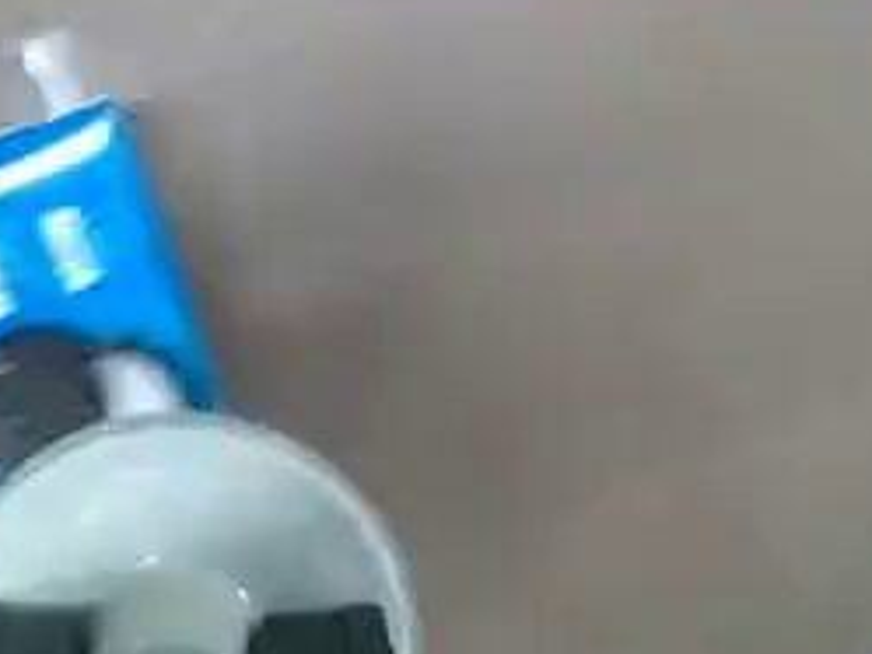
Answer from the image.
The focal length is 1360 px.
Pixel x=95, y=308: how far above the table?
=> 84 millimetres
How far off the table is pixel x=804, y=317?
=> 0 millimetres
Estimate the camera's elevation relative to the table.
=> 421 millimetres
